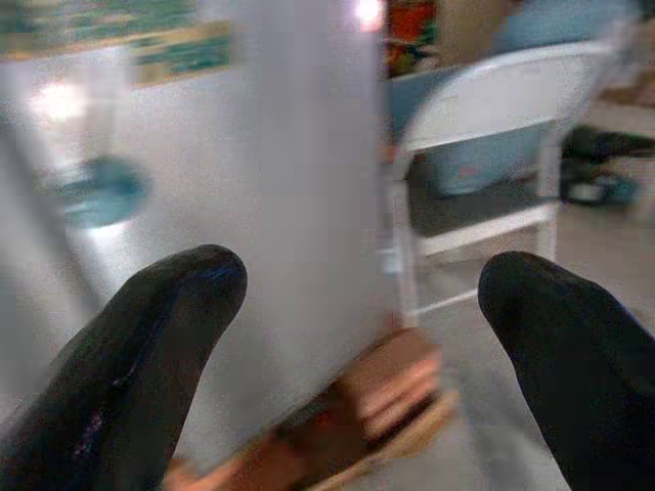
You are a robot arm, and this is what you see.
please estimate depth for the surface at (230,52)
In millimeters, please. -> 420 millimeters
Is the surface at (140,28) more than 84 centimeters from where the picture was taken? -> no
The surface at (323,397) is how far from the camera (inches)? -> 37.0 inches
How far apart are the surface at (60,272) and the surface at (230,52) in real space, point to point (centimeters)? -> 27.2 centimeters
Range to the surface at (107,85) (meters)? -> 0.358 meters
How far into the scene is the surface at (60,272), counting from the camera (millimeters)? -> 404 millimeters
